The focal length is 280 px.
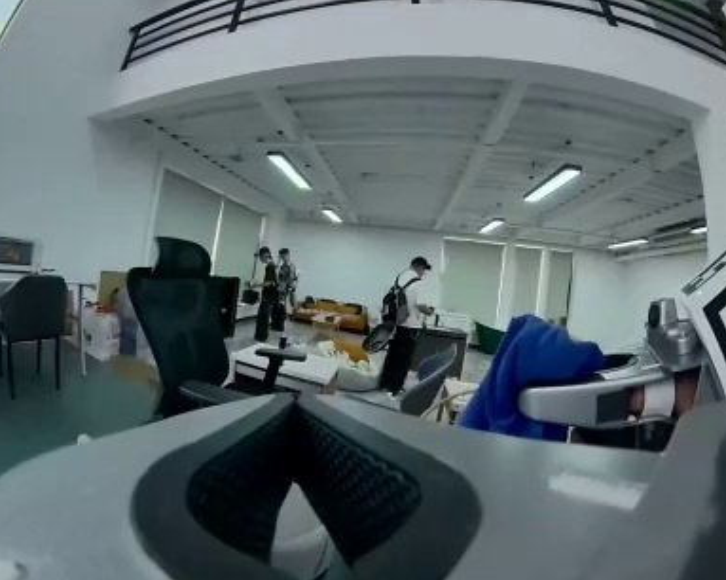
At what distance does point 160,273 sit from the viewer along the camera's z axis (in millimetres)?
909

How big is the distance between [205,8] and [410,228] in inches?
182.40

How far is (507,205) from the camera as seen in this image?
4604 millimetres

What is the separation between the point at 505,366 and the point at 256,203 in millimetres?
5611

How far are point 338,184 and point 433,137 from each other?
1.876 m

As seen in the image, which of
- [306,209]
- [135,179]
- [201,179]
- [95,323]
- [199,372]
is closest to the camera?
[199,372]

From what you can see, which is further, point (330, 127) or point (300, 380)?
point (330, 127)

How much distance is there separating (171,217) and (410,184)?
350.9 centimetres

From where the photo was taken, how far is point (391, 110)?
7.571 ft

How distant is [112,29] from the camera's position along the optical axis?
151.5cm

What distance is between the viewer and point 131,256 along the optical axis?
104.38 inches

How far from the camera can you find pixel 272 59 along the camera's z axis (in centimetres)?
142.6

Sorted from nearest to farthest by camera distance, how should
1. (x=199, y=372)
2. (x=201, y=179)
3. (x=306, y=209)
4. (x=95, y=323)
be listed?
(x=199, y=372) → (x=95, y=323) → (x=201, y=179) → (x=306, y=209)

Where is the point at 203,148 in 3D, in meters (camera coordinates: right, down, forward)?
(-2.143, -1.969, 3.241)

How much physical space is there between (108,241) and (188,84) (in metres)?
2.000

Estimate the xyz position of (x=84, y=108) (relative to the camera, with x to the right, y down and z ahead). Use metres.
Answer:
(-2.631, -1.765, 1.598)

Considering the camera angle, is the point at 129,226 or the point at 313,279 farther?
the point at 313,279

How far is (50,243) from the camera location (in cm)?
163.5

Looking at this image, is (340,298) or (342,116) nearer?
(342,116)

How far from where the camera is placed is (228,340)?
392.4 centimetres

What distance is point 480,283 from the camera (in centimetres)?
576.2

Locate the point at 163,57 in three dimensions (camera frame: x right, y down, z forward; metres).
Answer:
(-1.588, -1.987, 1.563)

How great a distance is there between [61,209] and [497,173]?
16.133 feet
